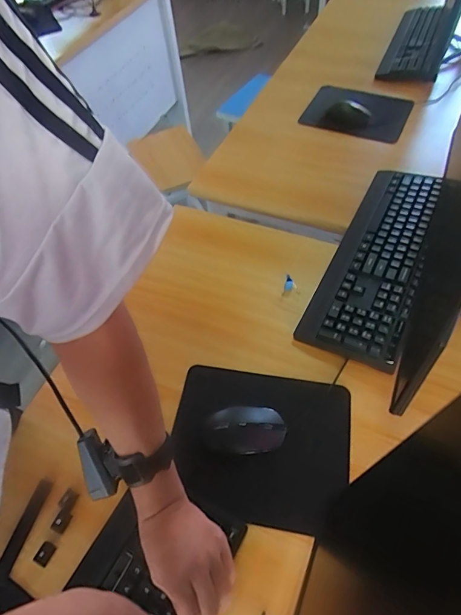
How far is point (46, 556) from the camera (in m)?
0.48
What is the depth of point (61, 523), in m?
0.49
